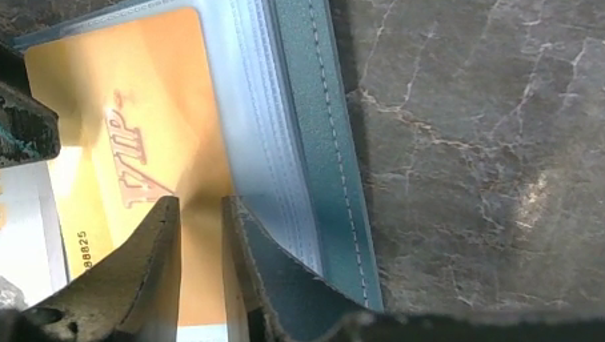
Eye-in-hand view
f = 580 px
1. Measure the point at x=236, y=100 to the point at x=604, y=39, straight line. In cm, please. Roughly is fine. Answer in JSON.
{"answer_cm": 8}
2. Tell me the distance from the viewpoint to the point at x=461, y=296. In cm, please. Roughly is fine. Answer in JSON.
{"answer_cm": 15}
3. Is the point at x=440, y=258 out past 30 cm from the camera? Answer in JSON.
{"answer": false}
